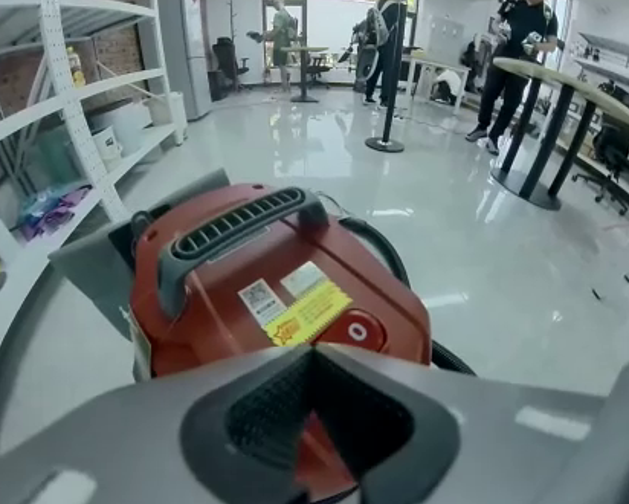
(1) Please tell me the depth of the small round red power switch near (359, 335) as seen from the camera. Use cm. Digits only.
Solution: 13.9
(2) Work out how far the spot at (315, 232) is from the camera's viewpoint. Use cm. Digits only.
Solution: 19.1
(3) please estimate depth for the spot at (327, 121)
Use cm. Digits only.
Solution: 194.5
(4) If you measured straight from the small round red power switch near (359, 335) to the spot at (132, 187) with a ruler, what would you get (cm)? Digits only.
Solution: 145.8
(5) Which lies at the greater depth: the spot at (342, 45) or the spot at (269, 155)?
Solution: spot at (342, 45)
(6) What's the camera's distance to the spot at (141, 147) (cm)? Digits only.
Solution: 103.5
